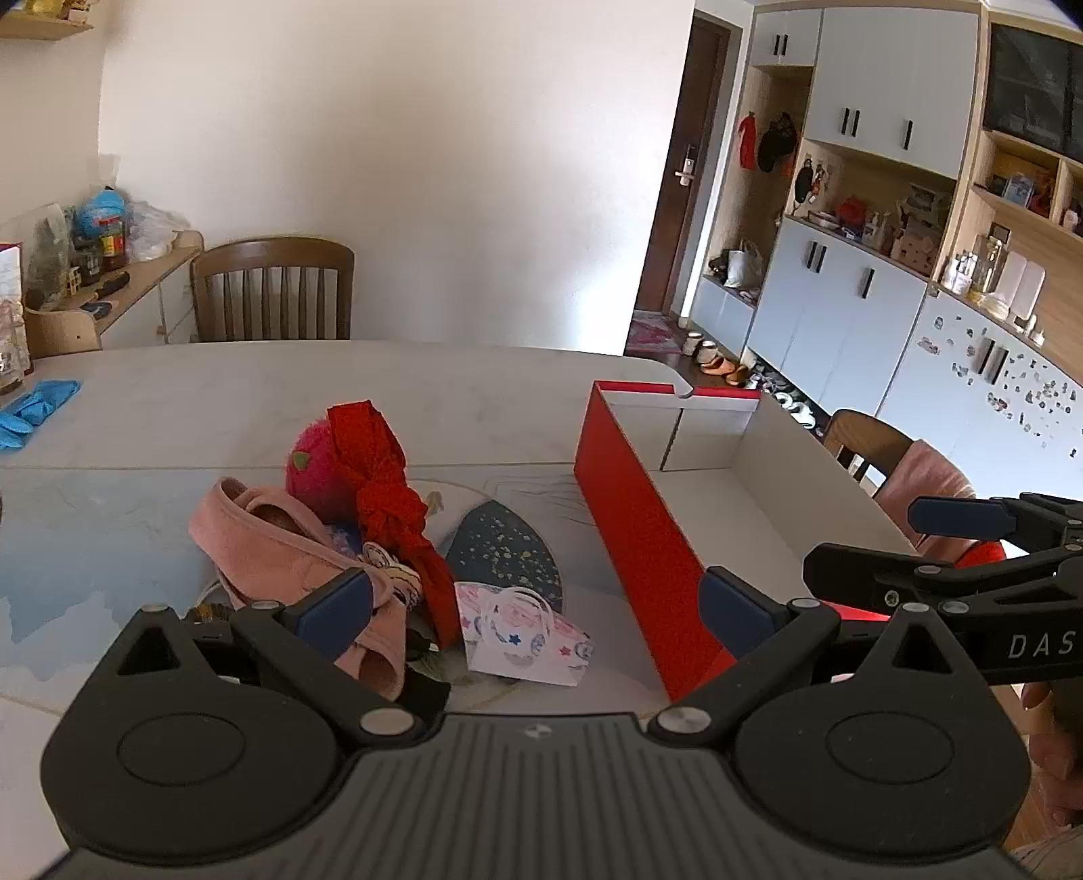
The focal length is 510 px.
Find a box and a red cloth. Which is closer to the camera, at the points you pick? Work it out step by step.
Box: pixel (697, 480), depth ≈ 54.2 cm
Red cloth: pixel (370, 456), depth ≈ 34.6 cm
Depths: 34.6 < 54.2
Closer to the camera: red cloth
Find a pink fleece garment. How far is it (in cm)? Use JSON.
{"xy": [264, 560], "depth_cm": 29.7}
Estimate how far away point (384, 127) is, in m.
1.03
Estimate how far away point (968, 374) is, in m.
1.34
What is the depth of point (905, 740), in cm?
4.5
